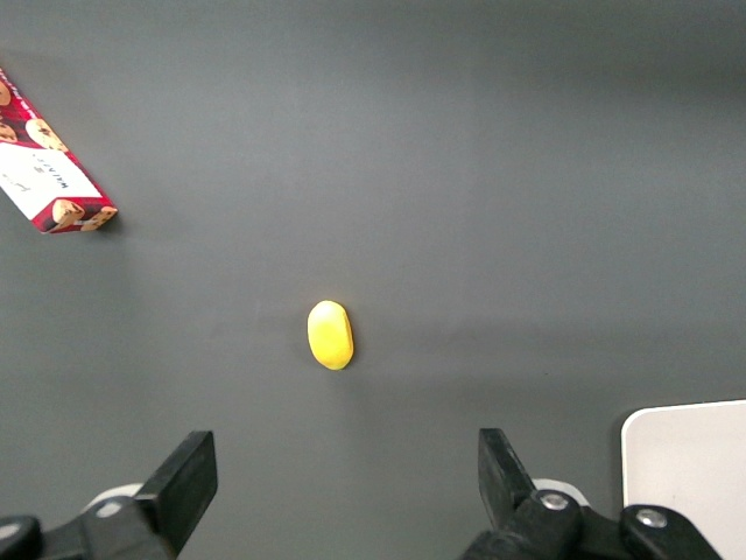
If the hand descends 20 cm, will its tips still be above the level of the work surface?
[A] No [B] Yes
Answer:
[B] Yes
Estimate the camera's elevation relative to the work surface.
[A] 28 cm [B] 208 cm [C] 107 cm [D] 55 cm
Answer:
[D] 55 cm
